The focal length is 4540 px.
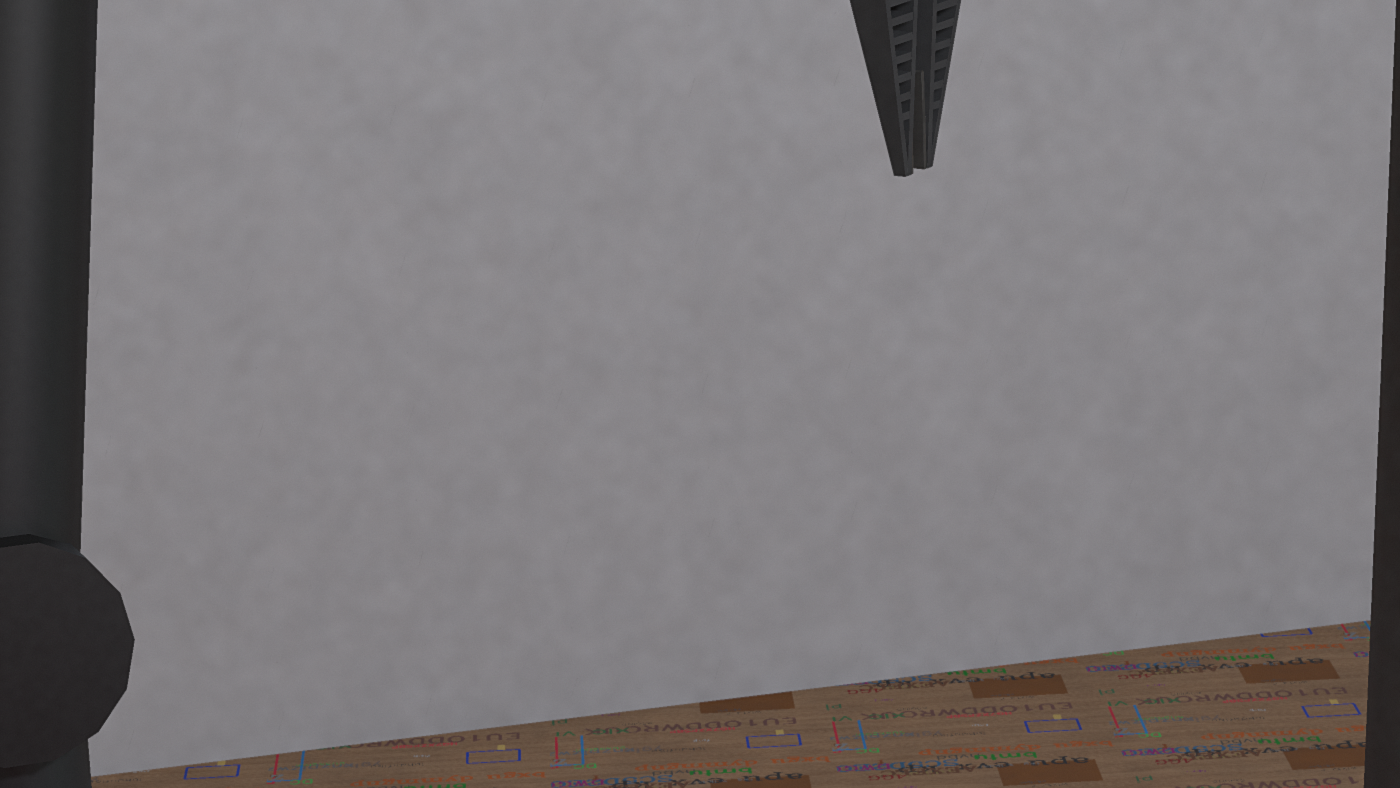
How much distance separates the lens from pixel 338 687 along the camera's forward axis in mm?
4458

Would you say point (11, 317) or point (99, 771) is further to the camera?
point (99, 771)

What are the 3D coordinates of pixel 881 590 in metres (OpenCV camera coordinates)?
(0.183, 0.198, 4.583)

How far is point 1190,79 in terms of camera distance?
454.8 centimetres

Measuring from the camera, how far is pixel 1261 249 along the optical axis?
4.608 m

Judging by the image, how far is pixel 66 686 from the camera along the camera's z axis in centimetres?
155.5

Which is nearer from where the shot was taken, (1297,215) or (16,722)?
(16,722)

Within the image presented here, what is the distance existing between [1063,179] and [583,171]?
1.618ft

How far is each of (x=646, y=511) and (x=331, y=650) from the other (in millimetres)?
340

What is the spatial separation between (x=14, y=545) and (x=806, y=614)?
10.018ft

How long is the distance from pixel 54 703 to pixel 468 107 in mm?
2835

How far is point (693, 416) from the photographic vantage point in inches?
176.80

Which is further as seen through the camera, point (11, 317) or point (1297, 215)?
point (1297, 215)

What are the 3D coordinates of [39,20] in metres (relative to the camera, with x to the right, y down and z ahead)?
(-0.221, -0.125, 1.517)

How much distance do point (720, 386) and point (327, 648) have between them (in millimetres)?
465

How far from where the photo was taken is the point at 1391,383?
1.313m

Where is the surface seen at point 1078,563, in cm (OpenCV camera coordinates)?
(38.6, 17.3, 463.2)

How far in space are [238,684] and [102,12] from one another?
0.674 m

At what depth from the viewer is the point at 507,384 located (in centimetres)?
443.4

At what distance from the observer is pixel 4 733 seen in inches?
61.01

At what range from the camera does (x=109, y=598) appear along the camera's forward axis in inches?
61.18
